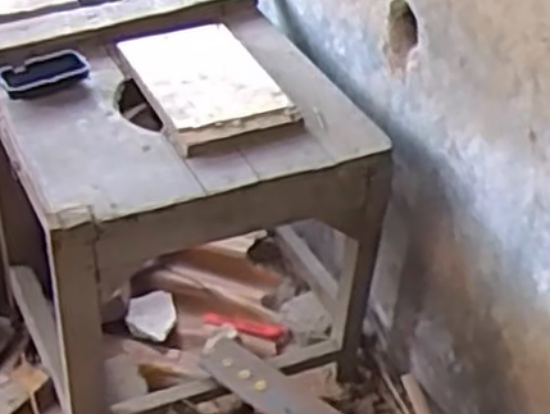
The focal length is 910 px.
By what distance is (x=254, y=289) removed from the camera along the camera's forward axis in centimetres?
152.1

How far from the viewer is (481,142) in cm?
104.4

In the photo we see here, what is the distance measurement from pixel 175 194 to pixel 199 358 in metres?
0.38

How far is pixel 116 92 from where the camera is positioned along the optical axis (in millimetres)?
1180

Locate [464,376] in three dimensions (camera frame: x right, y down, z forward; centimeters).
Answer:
(25.4, 22.6, 122.7)

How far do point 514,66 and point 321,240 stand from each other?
0.55 meters

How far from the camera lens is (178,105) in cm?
110.7

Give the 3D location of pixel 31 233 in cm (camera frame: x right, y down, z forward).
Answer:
(-36.4, 4.0, 136.9)

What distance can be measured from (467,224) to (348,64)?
0.949ft

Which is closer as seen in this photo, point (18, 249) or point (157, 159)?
point (157, 159)

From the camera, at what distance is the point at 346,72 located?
4.107 ft

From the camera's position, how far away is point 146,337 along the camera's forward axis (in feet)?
4.66

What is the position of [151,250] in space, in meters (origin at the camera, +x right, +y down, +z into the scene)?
(-0.138, 0.049, 1.032)

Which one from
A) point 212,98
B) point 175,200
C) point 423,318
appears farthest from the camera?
point 423,318

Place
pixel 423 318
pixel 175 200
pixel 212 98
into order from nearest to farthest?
1. pixel 175 200
2. pixel 212 98
3. pixel 423 318

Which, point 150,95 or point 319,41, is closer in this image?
point 150,95

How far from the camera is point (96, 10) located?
50.24 inches

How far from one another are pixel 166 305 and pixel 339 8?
0.55 metres

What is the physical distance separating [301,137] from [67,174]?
28.1cm

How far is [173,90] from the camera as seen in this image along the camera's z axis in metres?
1.15

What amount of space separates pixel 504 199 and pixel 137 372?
1.986ft

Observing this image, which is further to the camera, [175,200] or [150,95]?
[150,95]

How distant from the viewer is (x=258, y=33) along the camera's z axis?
128.6cm
